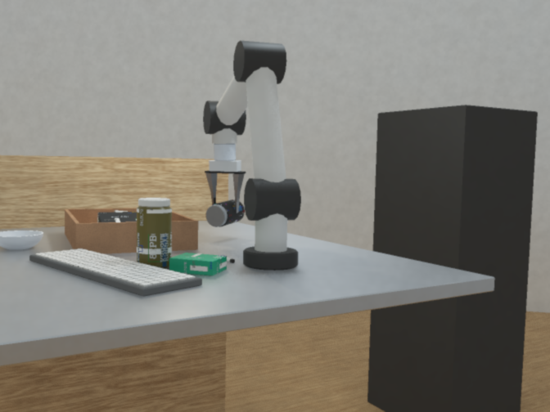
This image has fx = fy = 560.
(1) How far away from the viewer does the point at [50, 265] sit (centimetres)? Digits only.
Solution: 116
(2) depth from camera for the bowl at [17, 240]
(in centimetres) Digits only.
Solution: 134
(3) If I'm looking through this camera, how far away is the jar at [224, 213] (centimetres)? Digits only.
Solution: 154
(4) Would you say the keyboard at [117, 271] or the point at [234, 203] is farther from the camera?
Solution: point at [234, 203]
